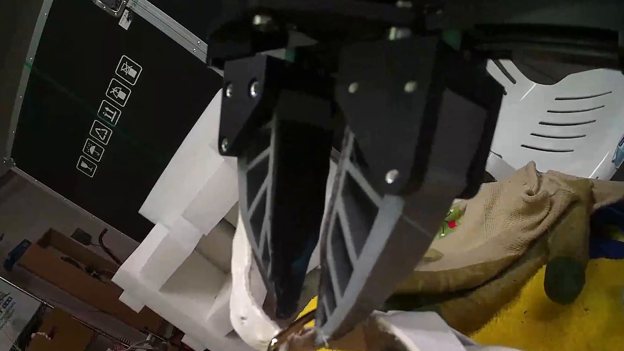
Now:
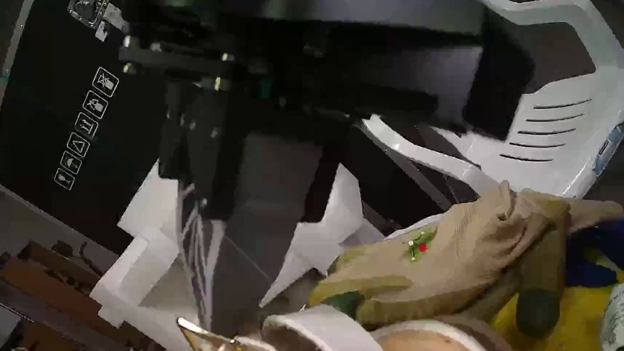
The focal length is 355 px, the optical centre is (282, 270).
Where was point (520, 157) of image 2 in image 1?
[541, 148]
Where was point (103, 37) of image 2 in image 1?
[127, 26]
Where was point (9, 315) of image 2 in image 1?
[30, 301]
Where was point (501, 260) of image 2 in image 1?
[529, 233]
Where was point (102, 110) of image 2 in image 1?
[124, 98]
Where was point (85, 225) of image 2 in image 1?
[107, 212]
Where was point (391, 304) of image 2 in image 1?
[425, 273]
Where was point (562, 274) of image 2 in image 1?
[587, 246]
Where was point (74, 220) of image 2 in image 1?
[96, 207]
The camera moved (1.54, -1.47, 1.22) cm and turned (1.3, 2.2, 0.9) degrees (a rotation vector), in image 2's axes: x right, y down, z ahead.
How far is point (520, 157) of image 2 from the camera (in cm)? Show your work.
In image 1: (541, 148)
Lens distortion: too large to triangulate
Depth by eye ≈ 82.6 cm
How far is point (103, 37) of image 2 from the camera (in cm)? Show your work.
In image 1: (127, 26)
Lens distortion: too large to triangulate
Depth by eye ≈ 88.6 cm
